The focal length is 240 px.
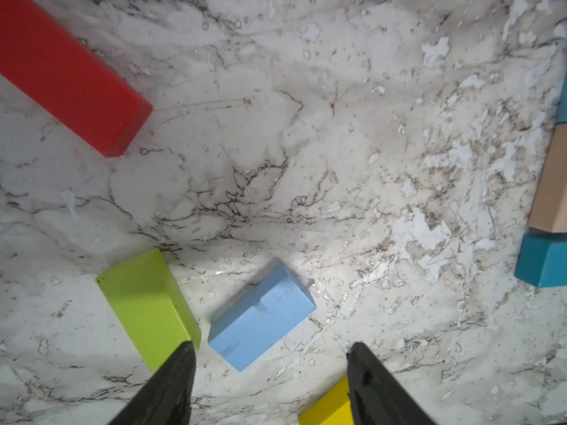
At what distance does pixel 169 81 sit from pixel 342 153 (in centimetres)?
9.8

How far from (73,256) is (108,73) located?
0.311ft

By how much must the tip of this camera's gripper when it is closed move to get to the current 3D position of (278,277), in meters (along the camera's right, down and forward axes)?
(0.002, -0.017, 0.044)

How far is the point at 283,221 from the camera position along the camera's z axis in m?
0.142

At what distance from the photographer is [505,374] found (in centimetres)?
20.0

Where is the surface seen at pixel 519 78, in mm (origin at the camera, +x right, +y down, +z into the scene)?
(133, -71, 144)

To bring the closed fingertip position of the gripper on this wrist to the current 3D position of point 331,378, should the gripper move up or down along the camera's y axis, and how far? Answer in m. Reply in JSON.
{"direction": "down", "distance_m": 0.061}

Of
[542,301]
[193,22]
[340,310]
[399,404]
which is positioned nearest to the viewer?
[399,404]

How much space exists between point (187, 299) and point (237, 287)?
0.103 feet

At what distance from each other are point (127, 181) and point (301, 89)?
0.103 m

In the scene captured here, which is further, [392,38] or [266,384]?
[266,384]

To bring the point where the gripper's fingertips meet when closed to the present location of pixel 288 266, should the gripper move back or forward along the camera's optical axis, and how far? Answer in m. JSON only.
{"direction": "forward", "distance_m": 0.054}

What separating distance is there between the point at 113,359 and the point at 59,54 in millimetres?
158

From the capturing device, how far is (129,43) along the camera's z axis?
111 mm

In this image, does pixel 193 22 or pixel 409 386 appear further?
pixel 409 386

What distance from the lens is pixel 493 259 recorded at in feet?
0.560

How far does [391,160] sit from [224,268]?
0.381ft

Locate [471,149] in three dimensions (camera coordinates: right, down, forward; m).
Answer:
(0.111, -0.035, 0.150)

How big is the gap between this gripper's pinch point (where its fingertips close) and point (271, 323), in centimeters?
4.3

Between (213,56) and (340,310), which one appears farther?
(340,310)

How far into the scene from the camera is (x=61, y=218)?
122 mm

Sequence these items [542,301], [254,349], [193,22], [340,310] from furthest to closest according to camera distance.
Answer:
[542,301] → [340,310] → [254,349] → [193,22]

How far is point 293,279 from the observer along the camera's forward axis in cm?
13.8

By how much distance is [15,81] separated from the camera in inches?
3.70

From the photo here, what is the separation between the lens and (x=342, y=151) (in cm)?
13.8

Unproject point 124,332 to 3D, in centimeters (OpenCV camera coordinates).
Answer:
(-9.9, 7.0, 14.1)

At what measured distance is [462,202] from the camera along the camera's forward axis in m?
0.157
